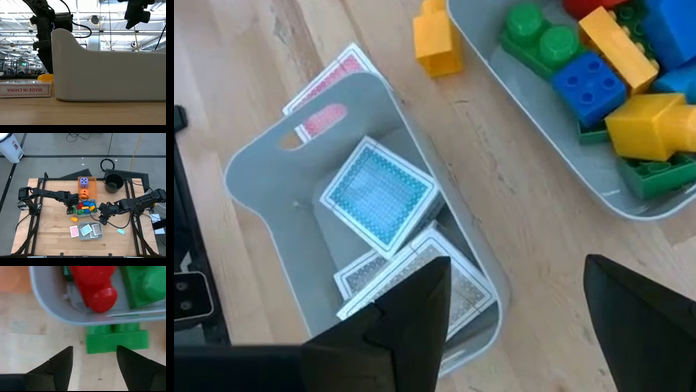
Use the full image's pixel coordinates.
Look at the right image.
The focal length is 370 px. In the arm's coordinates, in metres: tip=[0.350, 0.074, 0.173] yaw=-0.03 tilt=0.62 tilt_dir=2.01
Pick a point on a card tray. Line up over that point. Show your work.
Card tray: pixel (265, 181)
Spot straight below the gripper: (567, 274)
Error right in the image ≈ -0.214 m
Error up in the image ≈ 0.069 m
Image right, in the arm's axes = (cos(yaw), sin(yaw)) = (cos(-0.03), sin(-0.03)) = (1.000, -0.030)
Image up, in the arm's axes = (-sin(yaw), cos(yaw)) = (0.030, 1.000)
Move = error right · image right + error up · image up = -0.214 · (1.000, -0.030) + 0.069 · (0.030, 1.000) = (-0.212, 0.075) m
Goal = tip + move = (0.350, 0.074) + (-0.212, 0.075) = (0.138, 0.149) m
Length of the move = √((-0.212)² + 0.075²) = 0.225 m
Lined up to begin with (within 0.02 m)? 0.225 ≥ 0.02, so no
